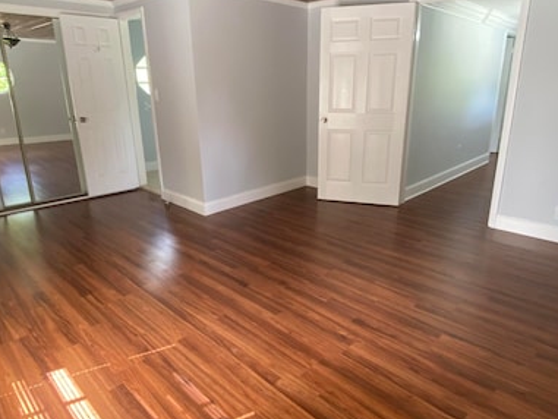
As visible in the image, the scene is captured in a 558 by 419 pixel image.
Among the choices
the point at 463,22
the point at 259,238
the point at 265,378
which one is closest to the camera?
the point at 265,378

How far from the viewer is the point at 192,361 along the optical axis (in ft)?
6.89

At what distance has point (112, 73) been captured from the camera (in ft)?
15.7

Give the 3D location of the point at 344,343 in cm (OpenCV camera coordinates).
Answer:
(38, 76, 219)

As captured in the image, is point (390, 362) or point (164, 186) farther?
point (164, 186)

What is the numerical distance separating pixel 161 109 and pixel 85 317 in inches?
107

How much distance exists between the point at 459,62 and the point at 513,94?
1868 millimetres

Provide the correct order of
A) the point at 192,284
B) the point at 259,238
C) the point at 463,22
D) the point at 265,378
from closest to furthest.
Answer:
1. the point at 265,378
2. the point at 192,284
3. the point at 259,238
4. the point at 463,22

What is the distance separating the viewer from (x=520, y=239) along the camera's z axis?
11.4 ft

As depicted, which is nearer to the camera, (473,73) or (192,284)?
(192,284)

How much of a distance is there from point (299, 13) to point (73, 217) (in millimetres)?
3582

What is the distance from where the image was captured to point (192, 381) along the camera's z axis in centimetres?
196

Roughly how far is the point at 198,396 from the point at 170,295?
3.21 ft

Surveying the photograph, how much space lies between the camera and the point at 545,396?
5.93 ft

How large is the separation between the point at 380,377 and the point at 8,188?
17.4 ft

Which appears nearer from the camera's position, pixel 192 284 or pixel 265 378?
pixel 265 378

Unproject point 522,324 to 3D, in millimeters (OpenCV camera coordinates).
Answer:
(1499, 700, 2320)

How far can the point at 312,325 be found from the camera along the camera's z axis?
2.35 meters

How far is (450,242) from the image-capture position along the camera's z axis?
136 inches

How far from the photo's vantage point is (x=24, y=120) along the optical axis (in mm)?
5826

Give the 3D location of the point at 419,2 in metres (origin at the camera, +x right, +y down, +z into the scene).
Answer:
(1.47, -2.16, 3.82)

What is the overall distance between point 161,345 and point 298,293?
950mm

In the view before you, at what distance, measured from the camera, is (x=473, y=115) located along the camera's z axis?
5.69 meters
